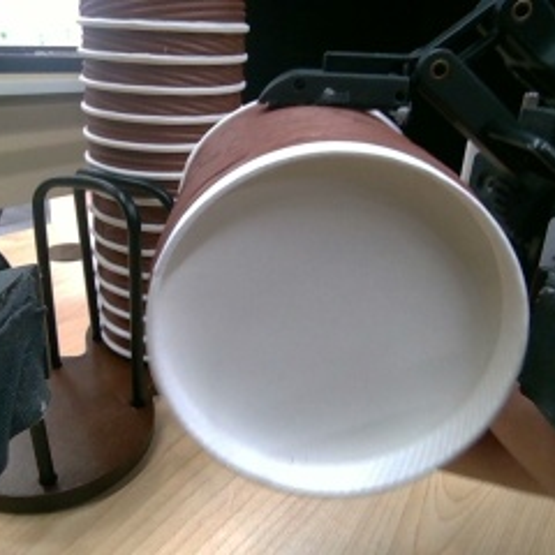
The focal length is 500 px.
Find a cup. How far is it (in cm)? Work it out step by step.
Position in the image: (338, 297)
Edges: (153, 268), (526, 339)
Span in the image = sqrt((526 - 153)^2 + (339 - 268)^2) = 380 px
Actual span: about 6.4 cm
Depth = focal length * actual span / span in the image = 500 * 6.4 / 380 = 8.4 cm
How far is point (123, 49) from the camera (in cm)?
23.4
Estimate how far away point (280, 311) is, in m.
0.09
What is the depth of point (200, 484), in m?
0.24
